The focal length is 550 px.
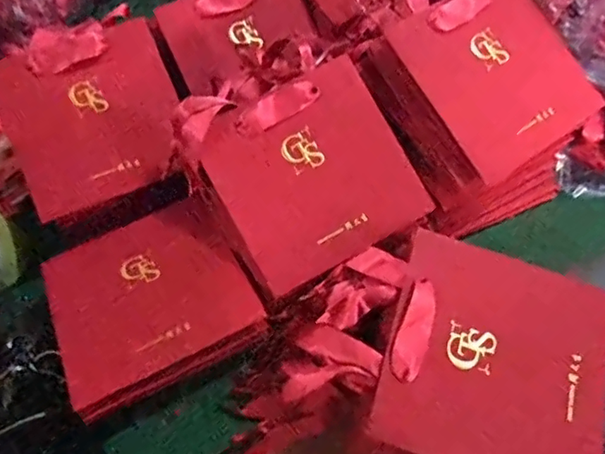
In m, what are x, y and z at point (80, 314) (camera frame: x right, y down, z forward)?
(-0.164, 0.065, 0.409)

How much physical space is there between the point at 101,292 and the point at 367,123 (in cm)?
24.0

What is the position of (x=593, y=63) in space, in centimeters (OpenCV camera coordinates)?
(23.9, -13.4, 45.5)

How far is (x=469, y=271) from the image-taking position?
368 millimetres

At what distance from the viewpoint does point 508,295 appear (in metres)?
0.364

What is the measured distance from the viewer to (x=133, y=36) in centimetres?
47.1

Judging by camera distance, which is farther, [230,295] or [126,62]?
[126,62]

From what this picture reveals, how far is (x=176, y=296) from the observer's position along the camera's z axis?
41.1cm

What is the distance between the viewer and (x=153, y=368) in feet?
1.261

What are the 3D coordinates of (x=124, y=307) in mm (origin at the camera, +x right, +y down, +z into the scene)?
(-132, 59, 411)

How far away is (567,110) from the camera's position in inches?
18.29

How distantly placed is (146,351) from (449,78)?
12.30 inches

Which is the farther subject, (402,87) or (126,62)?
(126,62)

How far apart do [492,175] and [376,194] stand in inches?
4.94

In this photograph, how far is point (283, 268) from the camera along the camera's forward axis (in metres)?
0.406

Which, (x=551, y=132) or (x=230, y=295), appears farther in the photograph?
(x=551, y=132)

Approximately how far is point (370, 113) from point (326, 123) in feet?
0.116

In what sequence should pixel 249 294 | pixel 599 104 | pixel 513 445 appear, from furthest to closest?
pixel 599 104 > pixel 249 294 > pixel 513 445

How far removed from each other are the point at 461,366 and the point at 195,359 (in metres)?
0.180

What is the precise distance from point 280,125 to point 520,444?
10.55 inches

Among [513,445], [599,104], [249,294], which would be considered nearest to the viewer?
[513,445]

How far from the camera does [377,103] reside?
1.420ft

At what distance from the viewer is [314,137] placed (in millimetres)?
421
